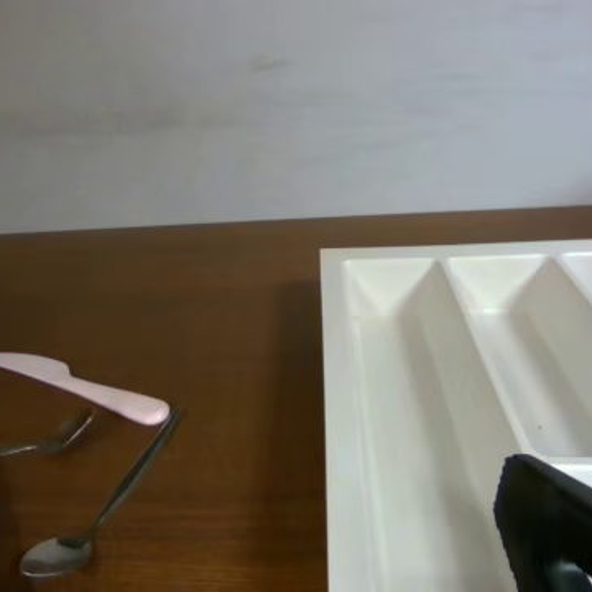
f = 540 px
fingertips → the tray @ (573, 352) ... 13.1 in
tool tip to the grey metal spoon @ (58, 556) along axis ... 4.4 in
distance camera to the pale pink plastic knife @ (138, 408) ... 14.2 in
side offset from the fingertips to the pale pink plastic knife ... left by 2.9 in
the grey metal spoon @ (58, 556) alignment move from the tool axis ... left by 3.7 in; down by 6.4 in
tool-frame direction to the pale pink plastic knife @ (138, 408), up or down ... down
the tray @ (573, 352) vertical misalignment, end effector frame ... down by 4.5 in
